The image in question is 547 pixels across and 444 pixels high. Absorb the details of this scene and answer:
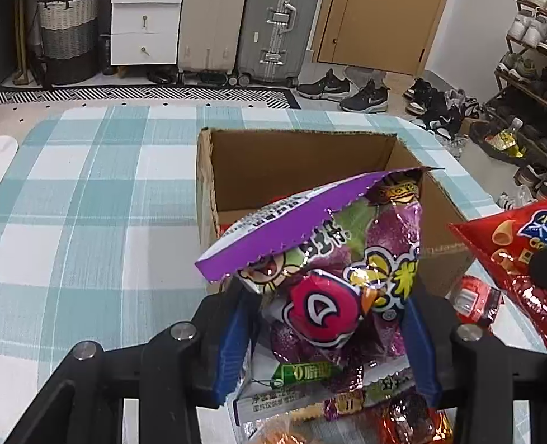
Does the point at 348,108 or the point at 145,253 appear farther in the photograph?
the point at 348,108

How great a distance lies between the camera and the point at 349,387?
0.368 feet

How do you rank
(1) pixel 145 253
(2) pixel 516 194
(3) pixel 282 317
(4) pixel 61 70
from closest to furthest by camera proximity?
(3) pixel 282 317 → (1) pixel 145 253 → (2) pixel 516 194 → (4) pixel 61 70

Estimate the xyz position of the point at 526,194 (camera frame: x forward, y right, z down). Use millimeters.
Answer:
(1078, 978, -77)

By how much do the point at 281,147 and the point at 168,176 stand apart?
0.160 metres

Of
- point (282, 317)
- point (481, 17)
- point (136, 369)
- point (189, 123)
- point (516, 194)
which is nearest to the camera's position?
point (136, 369)

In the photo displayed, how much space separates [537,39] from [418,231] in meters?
1.731

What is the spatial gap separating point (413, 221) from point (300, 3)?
1.635 m

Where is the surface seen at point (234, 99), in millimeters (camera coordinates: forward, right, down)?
(1535, -196, -565)

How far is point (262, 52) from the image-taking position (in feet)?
5.065

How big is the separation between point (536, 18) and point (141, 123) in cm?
178.7

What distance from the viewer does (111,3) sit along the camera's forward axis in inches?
52.53

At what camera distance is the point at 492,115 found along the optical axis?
1.515 m

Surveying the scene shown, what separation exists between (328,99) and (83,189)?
1.506 meters

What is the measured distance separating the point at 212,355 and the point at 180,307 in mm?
217

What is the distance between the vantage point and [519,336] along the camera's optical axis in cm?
28.2

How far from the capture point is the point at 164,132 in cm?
46.2

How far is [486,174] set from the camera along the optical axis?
40.48 inches

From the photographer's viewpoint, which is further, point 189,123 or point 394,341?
point 189,123

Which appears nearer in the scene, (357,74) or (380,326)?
(380,326)

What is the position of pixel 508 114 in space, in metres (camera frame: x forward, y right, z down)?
(1.408, 1.202, -0.528)

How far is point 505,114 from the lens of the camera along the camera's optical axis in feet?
4.647

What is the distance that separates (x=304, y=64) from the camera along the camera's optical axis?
6.705ft
